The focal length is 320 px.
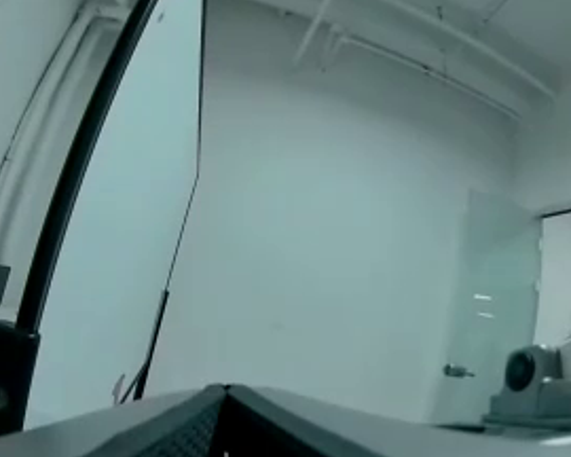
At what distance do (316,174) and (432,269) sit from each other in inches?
45.12

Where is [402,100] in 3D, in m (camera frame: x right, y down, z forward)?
(1.003, -1.054, 2.571)

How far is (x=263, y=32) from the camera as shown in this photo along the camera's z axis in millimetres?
2297

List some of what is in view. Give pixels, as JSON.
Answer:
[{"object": "whiteboard", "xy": [144, 172]}]

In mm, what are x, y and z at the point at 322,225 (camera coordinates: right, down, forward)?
(251, -21, 2177)

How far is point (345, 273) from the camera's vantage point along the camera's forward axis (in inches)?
85.72

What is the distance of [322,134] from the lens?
2.29 metres

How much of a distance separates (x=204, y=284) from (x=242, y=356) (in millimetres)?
511

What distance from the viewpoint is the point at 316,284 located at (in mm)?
2104

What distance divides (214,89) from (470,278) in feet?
7.99

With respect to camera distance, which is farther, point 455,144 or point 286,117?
point 455,144

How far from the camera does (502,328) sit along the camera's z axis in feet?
8.30

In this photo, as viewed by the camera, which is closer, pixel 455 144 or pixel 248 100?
pixel 248 100

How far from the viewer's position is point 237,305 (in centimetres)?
192.7

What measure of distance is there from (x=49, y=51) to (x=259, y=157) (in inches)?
57.51

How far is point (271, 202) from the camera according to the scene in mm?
2091

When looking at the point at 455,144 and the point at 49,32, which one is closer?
the point at 49,32

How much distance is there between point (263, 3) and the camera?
7.724 feet
